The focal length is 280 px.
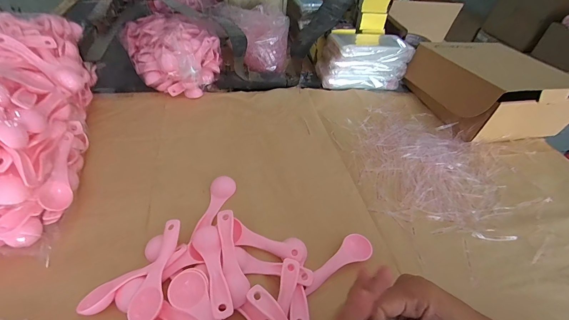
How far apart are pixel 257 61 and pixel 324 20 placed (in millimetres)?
190

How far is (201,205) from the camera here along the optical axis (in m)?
0.393

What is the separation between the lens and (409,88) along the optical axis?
705 mm

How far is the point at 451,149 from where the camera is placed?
0.525 meters

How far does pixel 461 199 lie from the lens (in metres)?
0.452

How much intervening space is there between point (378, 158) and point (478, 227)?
17.6cm

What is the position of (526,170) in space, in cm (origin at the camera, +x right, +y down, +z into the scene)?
(45.7, 2.1, 53.2)

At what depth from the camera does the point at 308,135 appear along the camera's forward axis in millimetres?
538

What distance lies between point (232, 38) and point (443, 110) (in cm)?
48.4

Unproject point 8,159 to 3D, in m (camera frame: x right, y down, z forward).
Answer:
(-0.294, -0.001, 0.299)

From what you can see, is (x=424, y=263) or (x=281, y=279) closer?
(x=281, y=279)

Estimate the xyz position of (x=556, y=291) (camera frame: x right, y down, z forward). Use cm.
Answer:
(35.0, 16.9, 36.2)

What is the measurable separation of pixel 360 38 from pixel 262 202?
1.657 ft

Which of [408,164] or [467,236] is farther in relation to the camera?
[408,164]

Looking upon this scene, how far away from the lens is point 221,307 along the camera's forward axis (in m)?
0.275

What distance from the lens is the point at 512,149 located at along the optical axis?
1.928 ft

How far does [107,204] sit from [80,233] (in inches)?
1.80

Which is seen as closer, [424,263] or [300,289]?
[300,289]

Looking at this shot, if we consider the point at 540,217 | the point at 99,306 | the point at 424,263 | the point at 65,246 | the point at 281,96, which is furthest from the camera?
the point at 281,96

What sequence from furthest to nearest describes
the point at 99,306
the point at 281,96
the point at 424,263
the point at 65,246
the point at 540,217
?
the point at 281,96 > the point at 540,217 > the point at 424,263 > the point at 65,246 > the point at 99,306

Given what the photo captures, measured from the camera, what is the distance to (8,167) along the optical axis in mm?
298

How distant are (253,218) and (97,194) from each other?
0.700 ft

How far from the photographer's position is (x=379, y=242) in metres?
0.377
